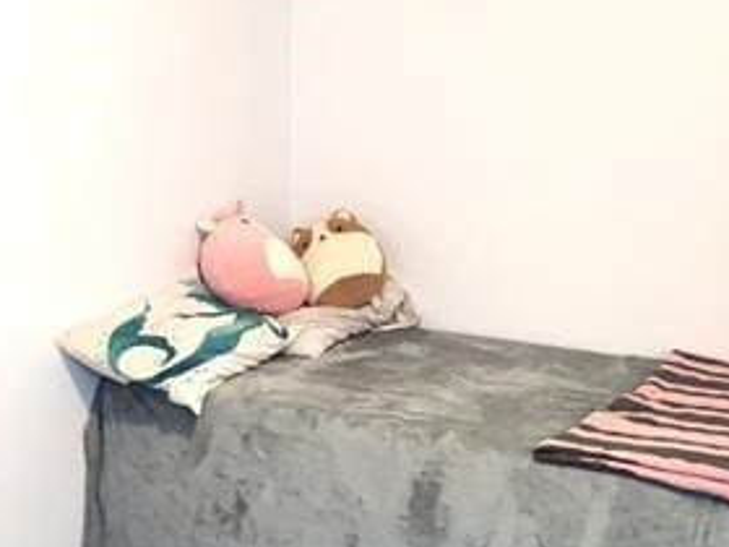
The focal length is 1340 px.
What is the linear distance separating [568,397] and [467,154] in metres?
0.89

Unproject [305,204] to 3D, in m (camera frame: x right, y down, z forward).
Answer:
(-0.18, -0.21, 4.14)

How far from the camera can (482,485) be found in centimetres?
285

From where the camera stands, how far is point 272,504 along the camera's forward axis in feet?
10.2

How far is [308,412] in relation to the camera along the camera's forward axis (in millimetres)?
3084

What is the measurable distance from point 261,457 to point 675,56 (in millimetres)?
1471

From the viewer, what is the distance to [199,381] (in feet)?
10.5

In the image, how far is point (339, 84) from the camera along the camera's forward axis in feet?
13.1

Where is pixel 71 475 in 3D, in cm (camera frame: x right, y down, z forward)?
(-75, 51, 340)

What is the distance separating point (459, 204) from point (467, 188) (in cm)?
5

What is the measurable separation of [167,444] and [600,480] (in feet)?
3.61

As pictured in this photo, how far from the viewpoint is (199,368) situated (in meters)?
3.23

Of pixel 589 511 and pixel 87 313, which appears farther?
pixel 87 313

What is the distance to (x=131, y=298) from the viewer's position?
11.5 ft

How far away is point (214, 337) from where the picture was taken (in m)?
3.30

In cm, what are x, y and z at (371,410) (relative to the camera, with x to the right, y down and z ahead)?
(1, 31, 307)

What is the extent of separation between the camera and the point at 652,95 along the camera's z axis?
3.51 meters

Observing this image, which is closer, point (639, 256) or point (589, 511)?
point (589, 511)

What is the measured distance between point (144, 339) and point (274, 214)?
0.92m

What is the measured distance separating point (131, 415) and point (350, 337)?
0.67 metres
